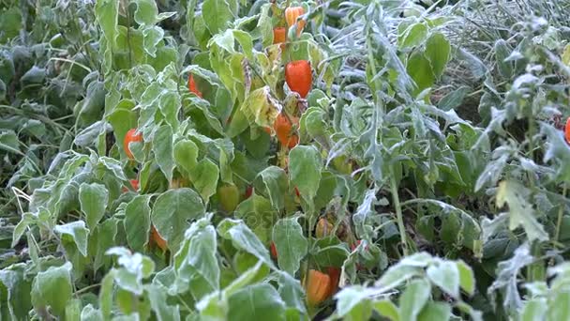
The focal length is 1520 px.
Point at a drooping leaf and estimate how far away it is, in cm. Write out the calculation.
Location: (176, 214)
Endpoints: (162, 236), (190, 189)
Span in the image = sqrt((190 - 162)^2 + (236 - 189)^2) = 55 px
Actual span: about 7.4 cm
Depth = focal length * actual span / span in the image = 1520 * 7.4 / 55 = 204.5 cm
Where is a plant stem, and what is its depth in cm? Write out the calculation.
Location: (398, 212)
Endpoints: (390, 167), (406, 255)
Span in the image = sqrt((406 - 390)^2 + (255 - 167)^2) = 89 px
Actual span: about 11.2 cm
Depth = focal length * actual span / span in the image = 1520 * 11.2 / 89 = 191.3 cm
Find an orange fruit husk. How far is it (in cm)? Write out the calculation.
Location: (299, 77)
Endpoints: (295, 60), (303, 98)
Span in the image = sqrt((303 - 295)^2 + (98 - 60)^2) = 39 px
Actual span: about 5.2 cm
Depth = focal length * actual span / span in the image = 1520 * 5.2 / 39 = 202.7 cm
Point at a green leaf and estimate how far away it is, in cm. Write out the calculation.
Location: (199, 256)
Endpoints: (198, 221), (202, 294)
Span in the image = sqrt((202 - 198)^2 + (294 - 221)^2) = 73 px
Actual span: about 7.8 cm
Depth = focal length * actual span / span in the image = 1520 * 7.8 / 73 = 162.4 cm
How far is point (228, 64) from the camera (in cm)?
211.5
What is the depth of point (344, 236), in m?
2.087
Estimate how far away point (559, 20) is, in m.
2.481
